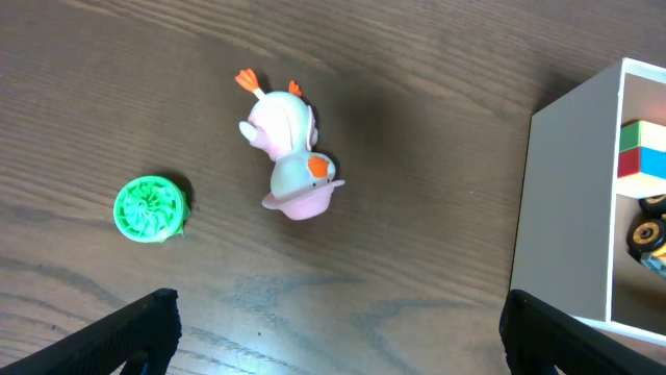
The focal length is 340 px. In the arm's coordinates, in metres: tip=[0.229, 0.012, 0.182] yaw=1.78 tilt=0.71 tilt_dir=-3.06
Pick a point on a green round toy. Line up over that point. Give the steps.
Green round toy: at (151, 209)
Going straight down, the gripper lands at: (308, 284)
Offset right in the image ≈ -0.122 m
Offset up in the image ≈ 0.055 m
Image right, in the arm's axes = (cos(yaw), sin(yaw)) = (cos(1.78), sin(1.78)) = (-0.208, 0.978)
Image up, in the arm's axes = (-sin(yaw), cos(yaw)) = (-0.978, -0.208)
Move = offset right × image right + offset up × image up = -0.122 × (-0.208, 0.978) + 0.055 × (-0.978, -0.208) = (-0.028, -0.131) m
Target = tip + move = (0.229, 0.012) + (-0.028, -0.131) = (0.201, -0.119) m
Distance to move = √((-0.028)² + (-0.131)²) = 0.134 m
Lined up before the move (within 0.02 m)? 0.134 ≥ 0.02, so no
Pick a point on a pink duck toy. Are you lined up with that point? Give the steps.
Pink duck toy: at (278, 129)
Going straight down, the gripper lands at: (308, 284)
Offset right in the image ≈ -0.027 m
Offset up in the image ≈ 0.116 m
Image right, in the arm's axes = (cos(yaw), sin(yaw)) = (cos(1.78), sin(1.78)) = (-0.208, 0.978)
Image up, in the arm's axes = (-sin(yaw), cos(yaw)) = (-0.978, -0.208)
Move = offset right × image right + offset up × image up = -0.027 × (-0.208, 0.978) + 0.116 × (-0.978, -0.208) = (-0.108, -0.051) m
Target = tip + move = (0.229, 0.012) + (-0.108, -0.051) = (0.121, -0.039) m
Distance to move = √((-0.108)² + (-0.051)²) = 0.119 m
Lined up (within 0.02 m)? 0.119 ≥ 0.02, so no
